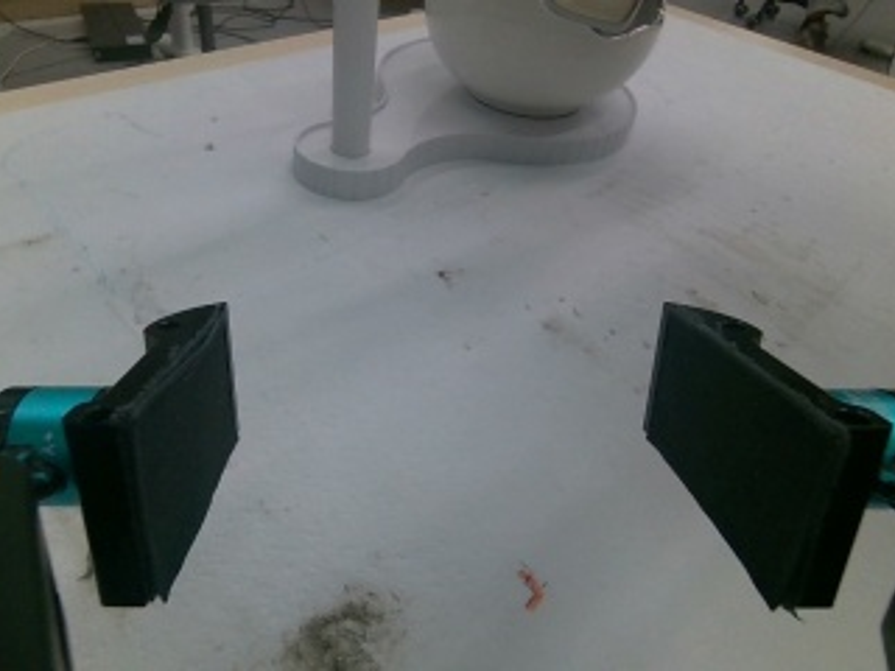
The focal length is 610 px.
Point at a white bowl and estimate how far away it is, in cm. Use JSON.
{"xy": [538, 54], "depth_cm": 31.4}
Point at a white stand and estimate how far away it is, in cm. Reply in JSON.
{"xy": [434, 127], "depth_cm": 34.2}
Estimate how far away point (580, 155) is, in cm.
35.1
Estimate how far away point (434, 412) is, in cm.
21.3
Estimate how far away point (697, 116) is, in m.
0.42
